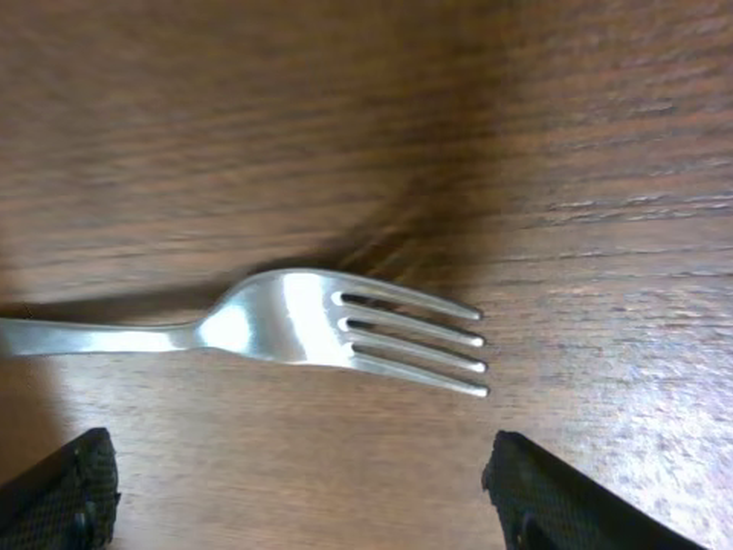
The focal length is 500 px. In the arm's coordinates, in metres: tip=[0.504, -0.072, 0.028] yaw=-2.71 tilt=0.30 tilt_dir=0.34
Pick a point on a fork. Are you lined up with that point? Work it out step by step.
Fork: at (300, 315)
Spot straight below the gripper: (340, 362)
Error right in the image: about -0.010 m
Error up in the image: about 0.012 m
Image right, in the arm's axes = (cos(yaw), sin(yaw)) = (cos(-2.71), sin(-2.71)) = (-0.908, -0.418)
Image up, in the arm's axes = (-sin(yaw), cos(yaw)) = (0.418, -0.908)
Move = error right * image right + error up * image up = -0.010 * (-0.908, -0.418) + 0.012 * (0.418, -0.908) = (0.014, -0.007) m
Goal = tip + move = (0.504, -0.072) + (0.014, -0.007) = (0.518, -0.079) m
Distance to move = sqrt(0.014^2 + (-0.007)^2) = 0.016 m
Lined up (within 0.02 m)? 0.016 < 0.02, so yes
